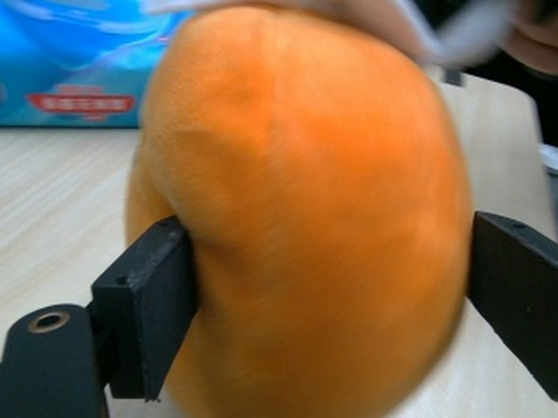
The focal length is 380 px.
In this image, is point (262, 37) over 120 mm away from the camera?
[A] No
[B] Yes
A
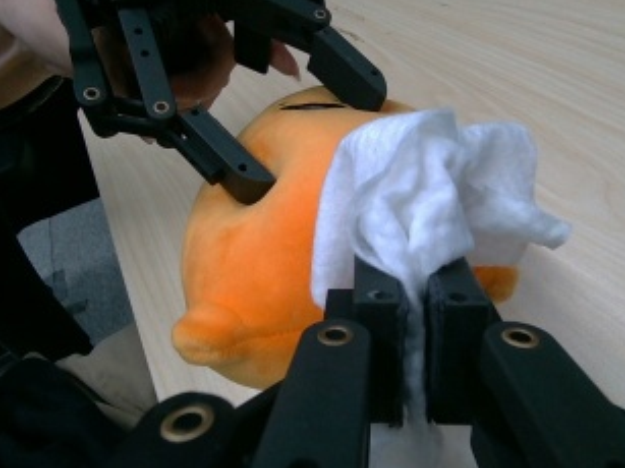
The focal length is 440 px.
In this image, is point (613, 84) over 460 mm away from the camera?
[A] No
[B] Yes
A
